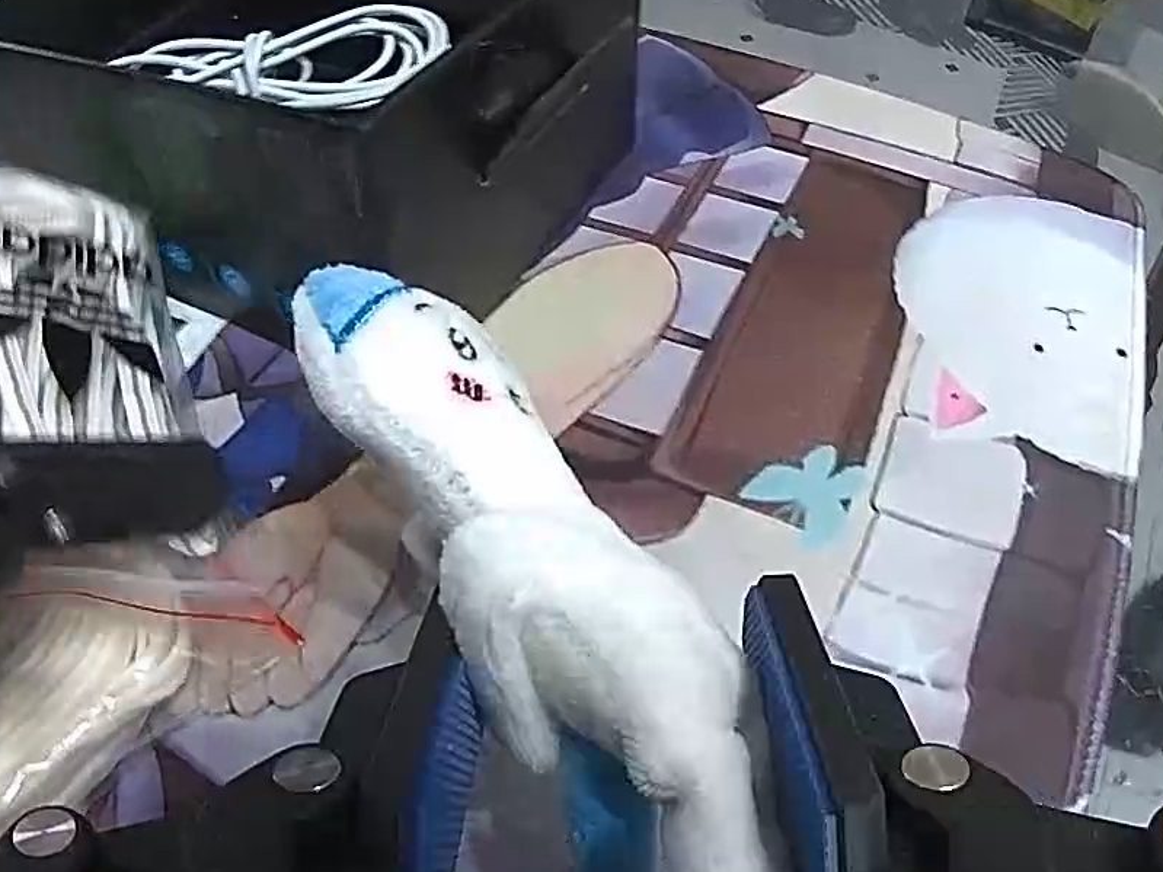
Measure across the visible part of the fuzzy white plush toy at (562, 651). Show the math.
Actual span ≈ 2.9 cm
Endpoints: (479, 695), (688, 586)
Apparent span = √((688 - 479)² + (695 - 586)²) = 236 px
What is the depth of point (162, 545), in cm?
14.6
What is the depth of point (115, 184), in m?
0.193
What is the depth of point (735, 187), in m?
0.261
